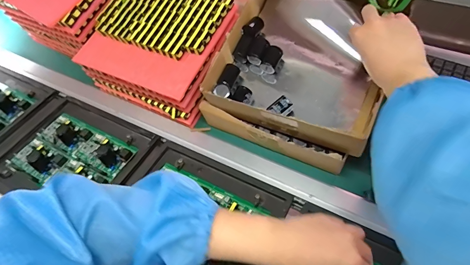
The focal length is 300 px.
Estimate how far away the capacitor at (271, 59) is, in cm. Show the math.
Edge pixels: (276, 46), (265, 73)
Actual span ~ 5.3 cm
Apparent span = sqrt((276 - 265)**2 + (73 - 46)**2) = 29 px
Distance = focal length * actual span / apparent span = 300 * 5.3 / 29 = 54.8 cm
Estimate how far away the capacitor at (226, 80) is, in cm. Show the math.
Edge pixels: (234, 64), (220, 96)
Actual span ~ 6.2 cm
Apparent span = sqrt((234 - 220)**2 + (96 - 64)**2) = 35 px
Distance = focal length * actual span / apparent span = 300 * 6.2 / 35 = 53.1 cm
